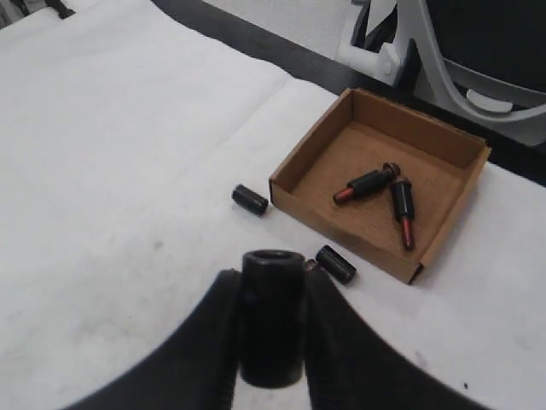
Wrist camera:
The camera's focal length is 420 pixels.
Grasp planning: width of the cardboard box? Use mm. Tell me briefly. It's about 158 mm across.
